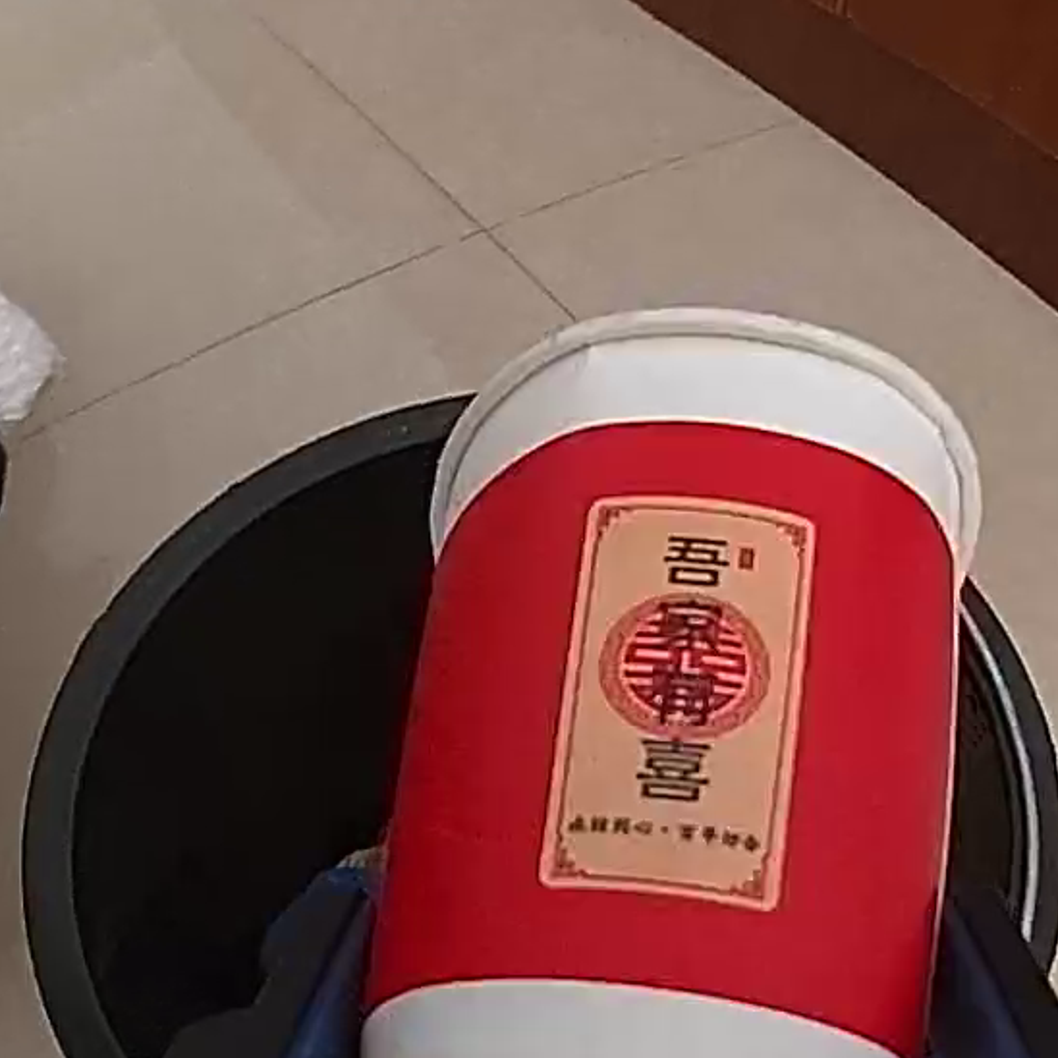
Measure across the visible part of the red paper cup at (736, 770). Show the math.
Real span: about 5.3 cm
Endpoints: (406, 734), (949, 794)
Span in the image = sqrt((949 - 406)^2 + (794 - 734)^2) = 546 px
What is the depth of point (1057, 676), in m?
0.573
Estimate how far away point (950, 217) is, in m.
0.769
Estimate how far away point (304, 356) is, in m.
0.675
